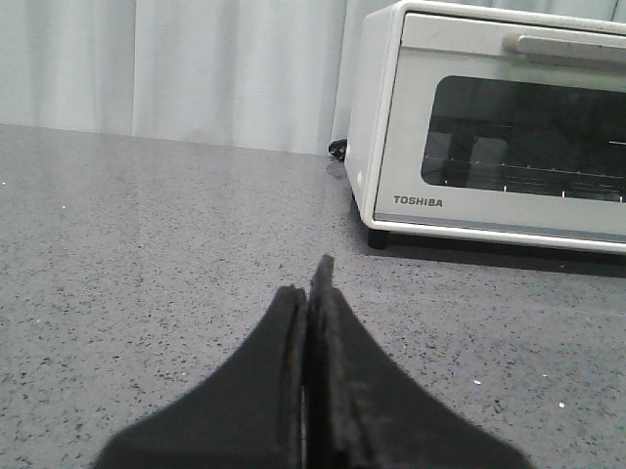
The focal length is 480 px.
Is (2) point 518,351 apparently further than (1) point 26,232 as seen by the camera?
No

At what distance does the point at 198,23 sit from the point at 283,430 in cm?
72.8

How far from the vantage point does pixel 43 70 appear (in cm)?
71.7

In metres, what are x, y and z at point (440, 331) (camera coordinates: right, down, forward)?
(0.082, 0.077, 0.313)

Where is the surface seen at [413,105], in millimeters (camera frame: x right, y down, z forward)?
(77, -84, 374)

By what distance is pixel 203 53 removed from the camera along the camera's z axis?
71.9cm

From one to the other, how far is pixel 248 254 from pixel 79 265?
12.5 cm

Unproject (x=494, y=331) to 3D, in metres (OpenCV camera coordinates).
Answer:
(0.120, 0.079, 0.319)

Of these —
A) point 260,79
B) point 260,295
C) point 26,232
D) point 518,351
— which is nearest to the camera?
point 518,351

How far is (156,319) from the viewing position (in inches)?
11.61

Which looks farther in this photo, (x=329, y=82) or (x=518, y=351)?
(x=329, y=82)

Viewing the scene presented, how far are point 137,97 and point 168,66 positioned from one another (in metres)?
0.068

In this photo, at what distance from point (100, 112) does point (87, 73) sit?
60mm

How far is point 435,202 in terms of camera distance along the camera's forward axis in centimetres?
40.0

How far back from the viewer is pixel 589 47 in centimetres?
33.7

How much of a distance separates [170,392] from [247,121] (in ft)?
1.882

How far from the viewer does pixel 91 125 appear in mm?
764

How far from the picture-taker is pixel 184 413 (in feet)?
0.209

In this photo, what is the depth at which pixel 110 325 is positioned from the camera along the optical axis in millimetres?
284

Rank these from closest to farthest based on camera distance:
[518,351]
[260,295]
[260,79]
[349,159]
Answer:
1. [518,351]
2. [260,295]
3. [349,159]
4. [260,79]

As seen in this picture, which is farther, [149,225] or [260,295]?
[149,225]

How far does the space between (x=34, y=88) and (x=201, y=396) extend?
799 mm

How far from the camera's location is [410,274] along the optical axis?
1.279ft
